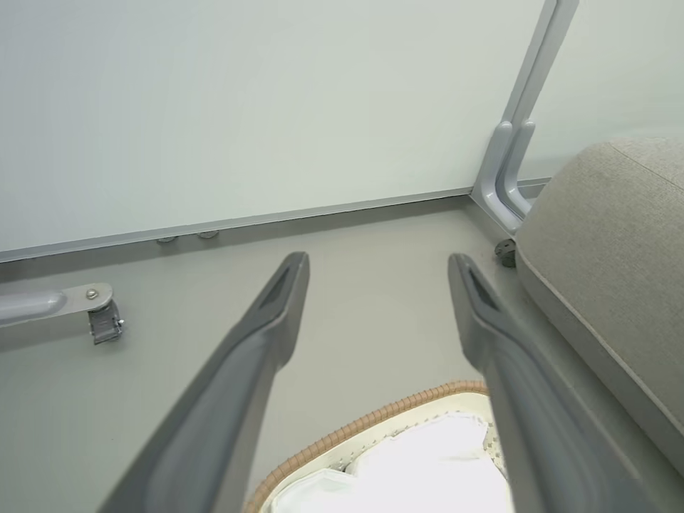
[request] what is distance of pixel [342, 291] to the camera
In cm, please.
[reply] 63.4
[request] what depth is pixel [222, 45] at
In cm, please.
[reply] 43.9
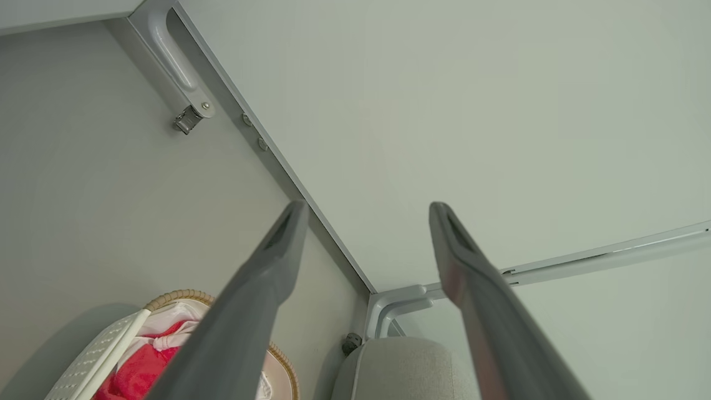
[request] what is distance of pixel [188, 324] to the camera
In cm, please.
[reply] 40.5
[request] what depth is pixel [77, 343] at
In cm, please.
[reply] 38.3
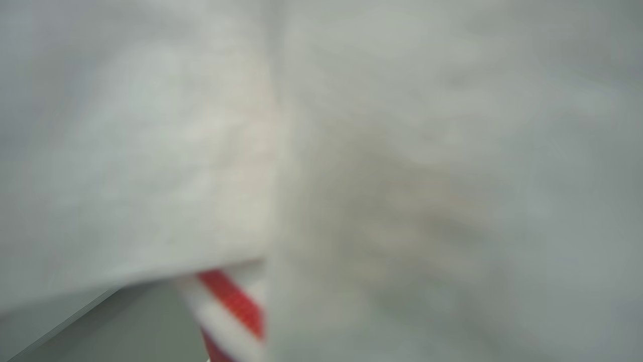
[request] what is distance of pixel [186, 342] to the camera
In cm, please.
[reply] 51.3
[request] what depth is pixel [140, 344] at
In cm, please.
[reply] 50.4
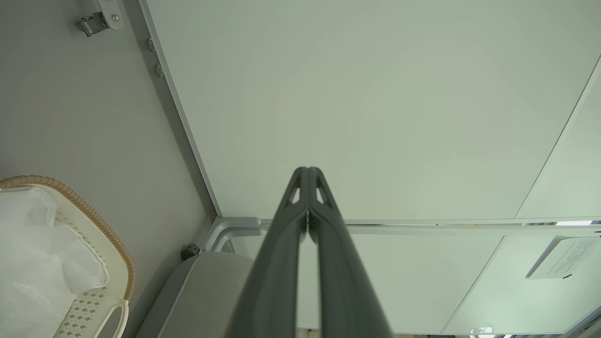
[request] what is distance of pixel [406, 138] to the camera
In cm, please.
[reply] 68.2
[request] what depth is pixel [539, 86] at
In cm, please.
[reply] 54.8
